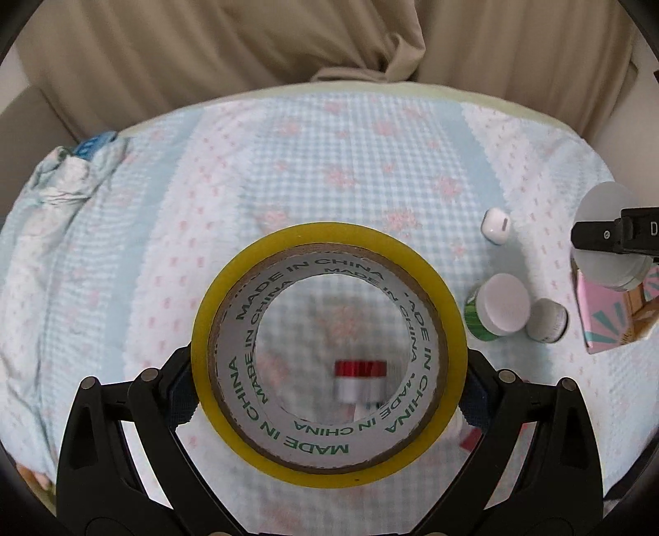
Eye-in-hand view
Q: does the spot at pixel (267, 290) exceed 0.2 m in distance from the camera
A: Nope
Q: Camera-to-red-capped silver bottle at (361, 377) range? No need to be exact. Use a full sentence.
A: The z-distance from the camera to the red-capped silver bottle at (361, 377) is 0.21 m.
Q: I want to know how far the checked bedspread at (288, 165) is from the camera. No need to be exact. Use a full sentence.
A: The photo places the checked bedspread at (288, 165) at a depth of 0.38 m.
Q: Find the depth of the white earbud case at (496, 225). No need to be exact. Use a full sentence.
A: The camera is separated from the white earbud case at (496, 225) by 0.30 m.
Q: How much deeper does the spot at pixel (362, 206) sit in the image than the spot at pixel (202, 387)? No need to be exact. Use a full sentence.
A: The depth of the spot at pixel (362, 206) exceeds that of the spot at pixel (202, 387) by 0.26 m.
